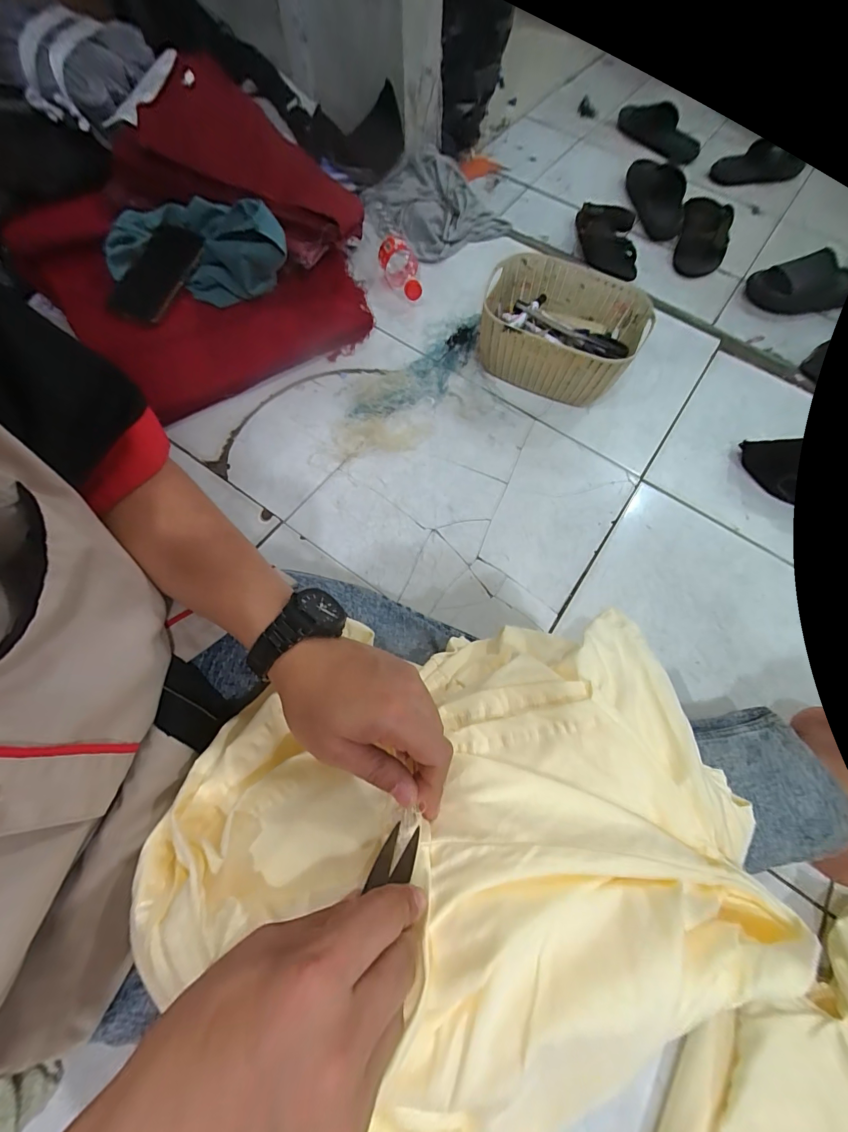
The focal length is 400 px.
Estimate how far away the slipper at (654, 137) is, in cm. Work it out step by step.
Opposite edges: (620, 109), (699, 154)
Physical size across the view: about 24.5 cm
Size in pixels = sqrt((699 - 620)^2 + (154 - 109)^2) = 91 px
Depth = focal length * physical size / size in pixels = 400 * 24.5 / 91 = 107.7 cm
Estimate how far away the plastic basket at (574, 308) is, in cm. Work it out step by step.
Opposite edges: (483, 300), (634, 358)
Physical size across the view: about 26.9 cm
Size in pixels = sqrt((634 - 483)^2 + (358 - 300)^2) = 162 px
Depth = focal length * physical size / size in pixels = 400 * 26.9 / 162 = 66.4 cm
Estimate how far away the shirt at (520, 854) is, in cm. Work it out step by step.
Opposite edges: (162, 1010), (685, 712)
Physical size across the view: about 41.1 cm
Size in pixels = sqrt((685 - 162)^2 + (1010 - 712)^2) = 602 px
Depth = focal length * physical size / size in pixels = 400 * 41.1 / 602 = 27.3 cm
